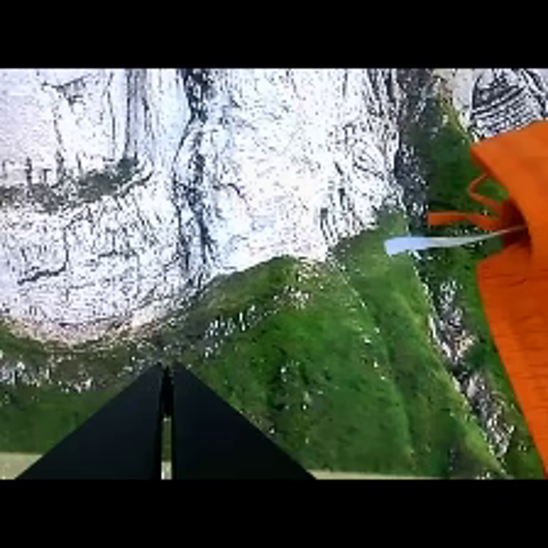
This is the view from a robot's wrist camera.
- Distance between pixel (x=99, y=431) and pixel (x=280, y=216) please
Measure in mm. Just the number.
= 323
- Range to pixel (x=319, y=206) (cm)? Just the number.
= 42.6
